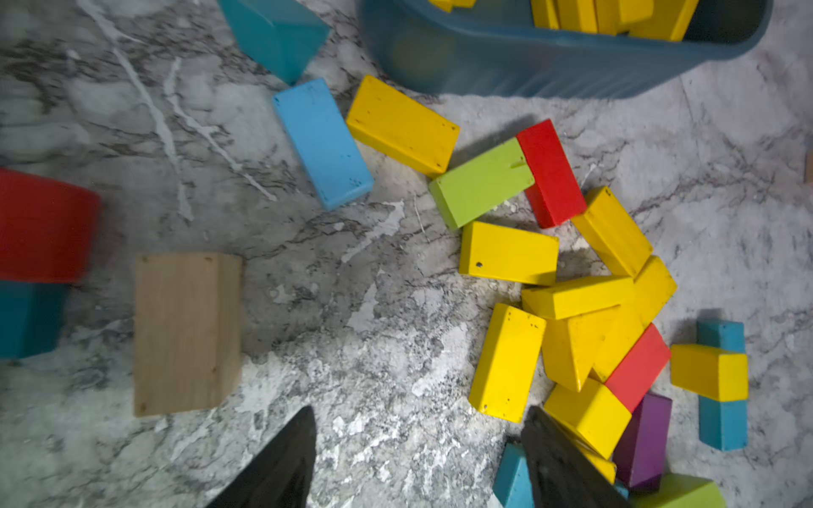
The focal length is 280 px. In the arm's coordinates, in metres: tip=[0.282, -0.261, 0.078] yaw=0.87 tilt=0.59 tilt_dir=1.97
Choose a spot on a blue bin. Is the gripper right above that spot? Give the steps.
Blue bin: pixel (481, 51)
Where the gripper would land: (380, 361)
Offset right in the image ≈ 0.034 m
Offset up in the image ≈ 0.136 m
Image right, in the arm's axes = (cos(yaw), sin(yaw)) = (cos(0.87), sin(0.87)) = (0.645, 0.764)
Image up, in the arm's axes = (-sin(yaw), cos(yaw)) = (-0.764, 0.645)
Move = offset right × image right + offset up × image up = 0.034 × (0.645, 0.764) + 0.136 × (-0.764, 0.645) = (-0.082, 0.114) m
Goal = tip + move = (0.282, -0.261) + (-0.082, 0.114) = (0.200, -0.147) m
Distance to move = √((-0.082)² + 0.114²) = 0.140 m
Lined up (within 0.02 m)? 0.140 ≥ 0.02, so no
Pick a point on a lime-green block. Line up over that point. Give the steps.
Lime-green block: pixel (470, 189)
Where the gripper would land: (380, 361)
Offset right in the image ≈ 0.048 m
Offset up in the image ≈ 0.090 m
Image right, in the arm's axes = (cos(yaw), sin(yaw)) = (cos(0.87), sin(0.87)) = (0.645, 0.764)
Image up, in the arm's axes = (-sin(yaw), cos(yaw)) = (-0.764, 0.645)
Move = offset right × image right + offset up × image up = 0.048 × (0.645, 0.764) + 0.090 × (-0.764, 0.645) = (-0.038, 0.095) m
Goal = tip + move = (0.282, -0.261) + (-0.038, 0.095) = (0.244, -0.166) m
Distance to move = √((-0.038)² + 0.095²) = 0.102 m
Lined up already (within 0.02 m)? 0.102 ≥ 0.02, so no
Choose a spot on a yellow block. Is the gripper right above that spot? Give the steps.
Yellow block: pixel (506, 367)
Where the gripper would land: (380, 361)
Offset right in the image ≈ 0.070 m
Offset up in the image ≈ -0.005 m
Image right, in the arm's axes = (cos(yaw), sin(yaw)) = (cos(0.87), sin(0.87)) = (0.645, 0.764)
Image up, in the arm's axes = (-sin(yaw), cos(yaw)) = (-0.764, 0.645)
Move = offset right × image right + offset up × image up = 0.070 × (0.645, 0.764) + (-0.005) × (-0.764, 0.645) = (0.049, 0.050) m
Goal = tip + move = (0.282, -0.261) + (0.049, 0.050) = (0.331, -0.211) m
Distance to move = √(0.049² + 0.050²) = 0.070 m
Lined up (within 0.02 m)? 0.070 ≥ 0.02, so no
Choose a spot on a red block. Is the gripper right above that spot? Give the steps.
Red block: pixel (554, 194)
Where the gripper would land: (380, 361)
Offset right in the image ≈ 0.106 m
Offset up in the image ≈ 0.090 m
Image right, in the arm's axes = (cos(yaw), sin(yaw)) = (cos(0.87), sin(0.87)) = (0.645, 0.764)
Image up, in the arm's axes = (-sin(yaw), cos(yaw)) = (-0.764, 0.645)
Move = offset right × image right + offset up × image up = 0.106 × (0.645, 0.764) + 0.090 × (-0.764, 0.645) = (0.000, 0.139) m
Goal = tip + move = (0.282, -0.261) + (0.000, 0.139) = (0.282, -0.122) m
Distance to move = √(0.000² + 0.139²) = 0.139 m
Lined up (within 0.02 m)? 0.139 ≥ 0.02, so no
